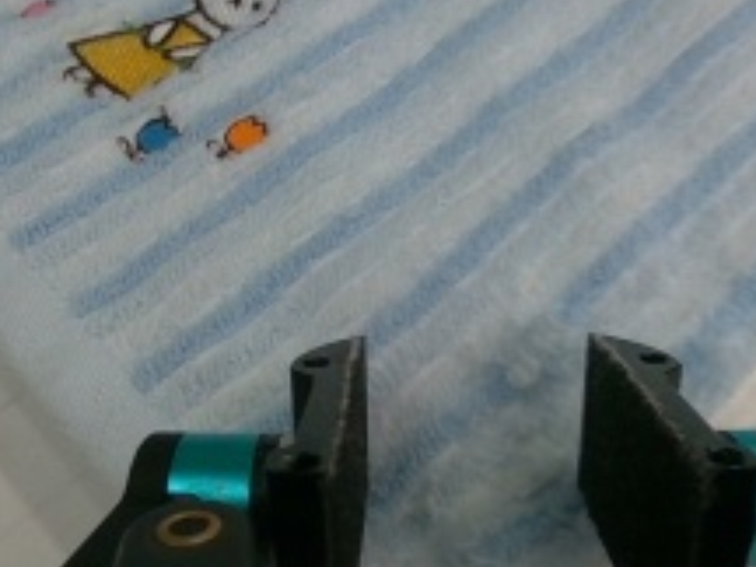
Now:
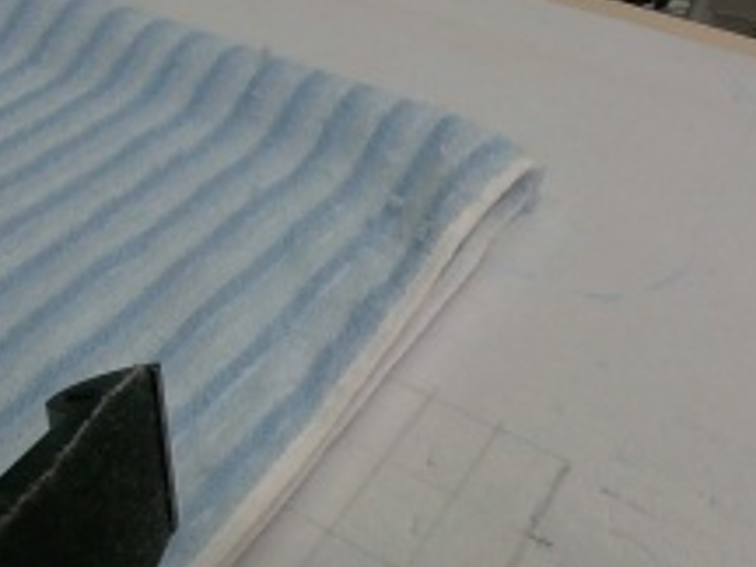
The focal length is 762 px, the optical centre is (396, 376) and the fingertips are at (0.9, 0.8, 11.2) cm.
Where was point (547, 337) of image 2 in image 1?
out of view
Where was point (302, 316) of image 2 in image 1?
out of view
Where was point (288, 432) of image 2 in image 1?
out of view
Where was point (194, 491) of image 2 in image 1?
[717, 304]
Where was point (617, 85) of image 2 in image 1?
out of view
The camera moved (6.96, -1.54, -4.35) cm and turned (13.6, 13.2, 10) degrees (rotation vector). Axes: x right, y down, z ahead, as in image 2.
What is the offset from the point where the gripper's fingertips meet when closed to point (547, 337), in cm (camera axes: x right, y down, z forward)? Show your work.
Match in image 1: out of view, so can't triangulate
Depth ≈ 22.0 cm
Right of the camera = (x − centre x) × depth / focal length = (547 − 396) × 22.0 / 762 = 4.4 cm
Down from the camera = (y − centre y) × depth / focal length = (337 − 376) × 22.0 / 762 = -1.1 cm
From the fingertips = (right, down, depth) − fingertips = (4.4, -1.1, 22.0) − (0.9, 0.8, 11.2) = (3.5, -1.9, 10.8) cm
Would the fingertips close on that exact spot? no
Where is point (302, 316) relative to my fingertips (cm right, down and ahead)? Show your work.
Match in image 1: out of view, so can't triangulate
Depth ≈ 22.0 cm
Right of the camera = (x − centre x) × depth / focal length = (302 − 396) × 22.0 / 762 = -2.7 cm
Down from the camera = (y − centre y) × depth / focal length = (316 − 376) × 22.0 / 762 = -1.7 cm
From the fingertips = (right, down, depth) − fingertips = (-2.7, -1.7, 22.0) − (0.9, 0.8, 11.2) = (-3.6, -2.5, 10.8) cm
Would the fingertips close on that exact spot? no
